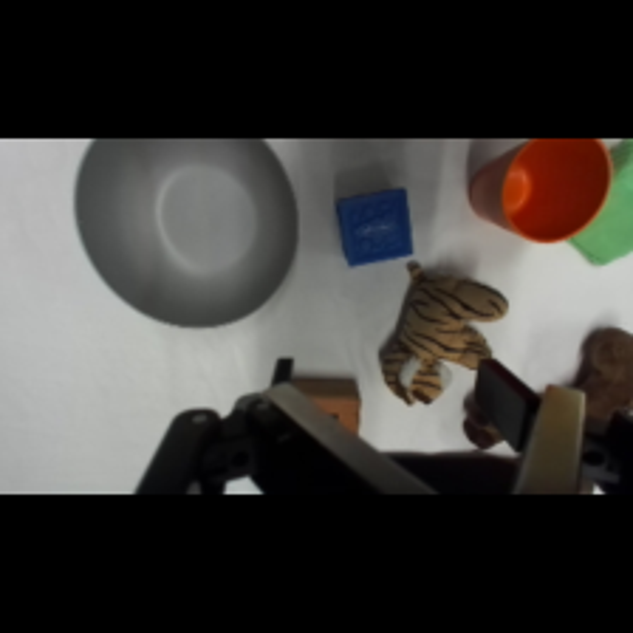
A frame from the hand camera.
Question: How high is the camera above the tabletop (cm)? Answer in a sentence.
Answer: The lens's height over the tabletop is 35.0 cm.

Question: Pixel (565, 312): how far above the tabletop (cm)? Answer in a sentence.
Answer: Relative to the tabletop, the height of pixel (565, 312) is 0.0 cm.

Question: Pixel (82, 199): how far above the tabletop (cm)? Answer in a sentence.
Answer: Relative to the tabletop, the height of pixel (82, 199) is 5.7 cm.

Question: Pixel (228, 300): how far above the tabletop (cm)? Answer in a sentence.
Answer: Relative to the tabletop, the height of pixel (228, 300) is 3.2 cm.

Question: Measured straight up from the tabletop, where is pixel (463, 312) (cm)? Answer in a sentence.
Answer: Relative to the tabletop, the height of pixel (463, 312) is 6.5 cm.

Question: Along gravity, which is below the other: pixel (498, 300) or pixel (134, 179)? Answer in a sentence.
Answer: Of pixel (498, 300) and pixel (134, 179), pixel (134, 179) is lower.

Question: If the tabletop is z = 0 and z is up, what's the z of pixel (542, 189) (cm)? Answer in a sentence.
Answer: Relative to the tabletop, the height of pixel (542, 189) is 1.8 cm.

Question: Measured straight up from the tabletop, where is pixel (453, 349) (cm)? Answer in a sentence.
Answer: Pixel (453, 349) is 5.7 cm above the tabletop.

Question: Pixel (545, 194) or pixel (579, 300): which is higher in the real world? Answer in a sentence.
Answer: The one that's higher is pixel (545, 194).

